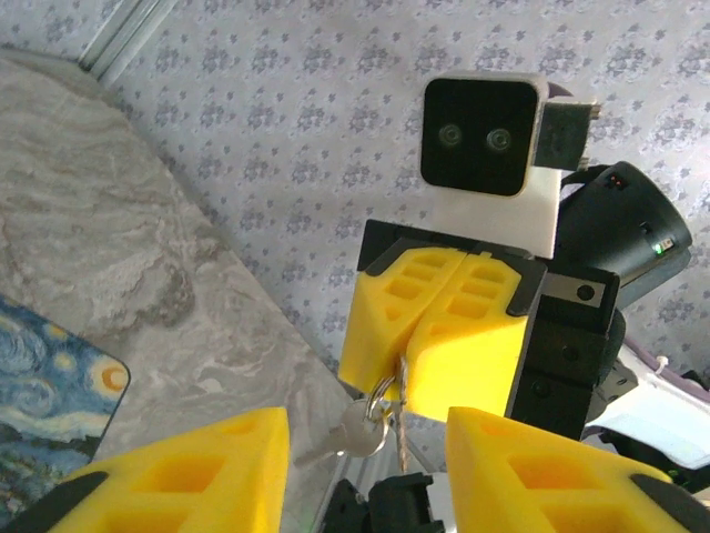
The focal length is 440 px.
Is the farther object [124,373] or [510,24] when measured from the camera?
[510,24]

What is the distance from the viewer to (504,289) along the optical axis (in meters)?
0.130

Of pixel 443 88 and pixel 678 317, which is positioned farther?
pixel 678 317

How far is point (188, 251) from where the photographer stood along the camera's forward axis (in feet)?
2.057

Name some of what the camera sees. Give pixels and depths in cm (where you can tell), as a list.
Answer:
- blue mat [46, 389]: 29.6 cm
- small silver key [357, 428]

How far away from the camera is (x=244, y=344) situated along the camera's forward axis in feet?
1.977

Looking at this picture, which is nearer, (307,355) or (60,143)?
(60,143)

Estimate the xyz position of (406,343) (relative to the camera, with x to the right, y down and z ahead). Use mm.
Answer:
(12, 19, 109)

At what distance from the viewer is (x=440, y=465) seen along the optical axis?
80.3 cm

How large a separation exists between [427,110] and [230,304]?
52.4 cm

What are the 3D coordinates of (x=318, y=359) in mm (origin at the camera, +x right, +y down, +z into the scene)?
(-70, 154, 731)

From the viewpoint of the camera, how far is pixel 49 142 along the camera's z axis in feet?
1.761

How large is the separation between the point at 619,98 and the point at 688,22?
0.113 metres

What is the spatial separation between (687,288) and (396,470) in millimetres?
529

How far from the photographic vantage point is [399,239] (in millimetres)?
166

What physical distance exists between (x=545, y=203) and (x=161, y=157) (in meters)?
0.762

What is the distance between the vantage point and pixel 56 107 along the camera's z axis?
58.4cm

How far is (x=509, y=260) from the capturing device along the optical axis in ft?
0.493
